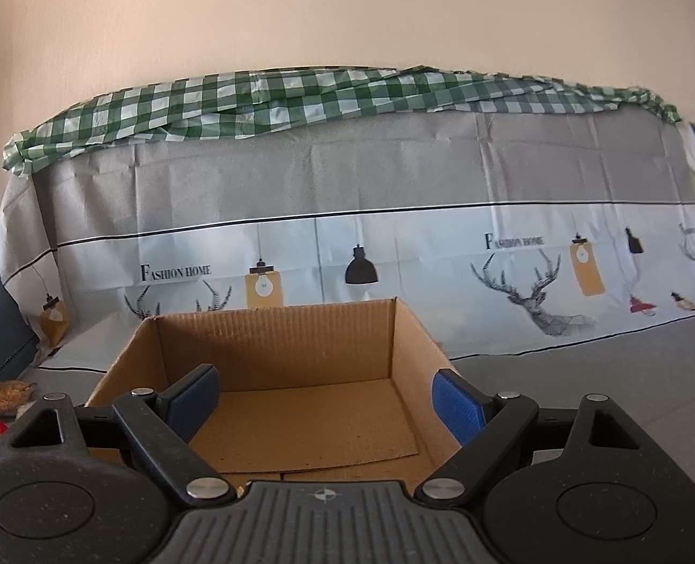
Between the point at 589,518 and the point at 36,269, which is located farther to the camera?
the point at 36,269

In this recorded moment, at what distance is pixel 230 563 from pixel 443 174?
0.724 metres

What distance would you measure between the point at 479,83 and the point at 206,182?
556mm

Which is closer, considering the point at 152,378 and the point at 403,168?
the point at 152,378

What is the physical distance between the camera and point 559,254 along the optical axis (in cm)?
70.2

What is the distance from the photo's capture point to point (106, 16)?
66.0 centimetres

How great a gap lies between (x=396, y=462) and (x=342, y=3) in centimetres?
87.2

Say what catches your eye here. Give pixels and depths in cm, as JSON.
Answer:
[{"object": "open brown cardboard box", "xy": [277, 348], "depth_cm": 43.2}]

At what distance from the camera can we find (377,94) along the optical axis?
0.667m

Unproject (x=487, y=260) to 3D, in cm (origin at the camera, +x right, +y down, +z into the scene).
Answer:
(25.4, -3.8, 69.8)

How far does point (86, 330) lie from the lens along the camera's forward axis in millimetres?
595

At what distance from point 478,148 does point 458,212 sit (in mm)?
137

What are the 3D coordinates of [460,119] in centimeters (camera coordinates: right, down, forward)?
(21.9, -30.9, 69.9)

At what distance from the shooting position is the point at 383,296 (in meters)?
0.677

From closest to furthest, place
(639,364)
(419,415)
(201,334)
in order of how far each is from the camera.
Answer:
1. (419,415)
2. (201,334)
3. (639,364)

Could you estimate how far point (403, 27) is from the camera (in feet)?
2.458

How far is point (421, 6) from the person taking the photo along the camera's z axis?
29.26 inches

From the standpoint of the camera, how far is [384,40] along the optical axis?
29.59 inches
